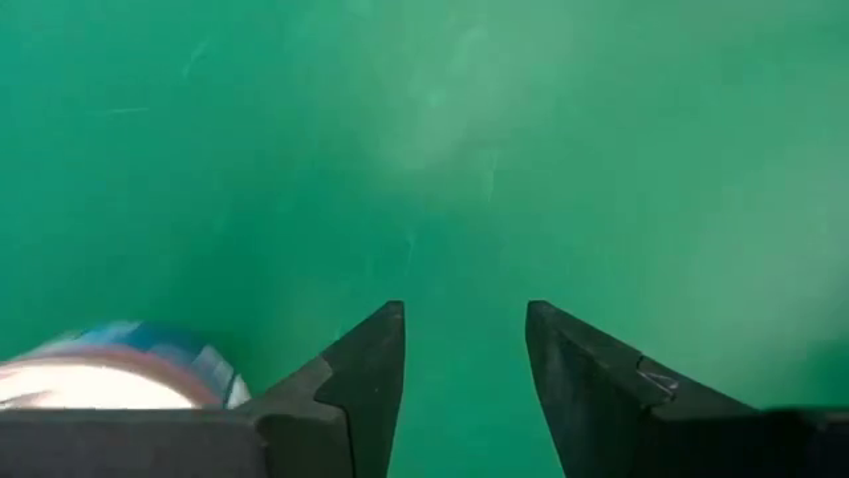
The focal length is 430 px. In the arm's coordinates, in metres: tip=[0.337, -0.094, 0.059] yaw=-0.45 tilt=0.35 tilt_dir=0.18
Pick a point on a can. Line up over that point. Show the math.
Can: pixel (122, 364)
Spot straight below the gripper: (410, 271)
Offset right in the image ≈ -0.086 m
Offset up in the image ≈ -0.012 m
Image right, in the arm's axes = (cos(yaw), sin(yaw)) = (cos(-0.45), sin(-0.45)) = (0.900, -0.435)
Image up, in the arm's axes = (-sin(yaw), cos(yaw)) = (0.435, 0.900)
Move = offset right × image right + offset up × image up = -0.086 × (0.900, -0.435) + (-0.012) × (0.435, 0.900) = (-0.083, 0.027) m
Target = tip + move = (0.337, -0.094) + (-0.083, 0.027) = (0.254, -0.067) m
Length of the move = √((-0.083)² + 0.027²) = 0.087 m
Lined up before moving (within 0.02 m)? 0.087 ≥ 0.02, so no
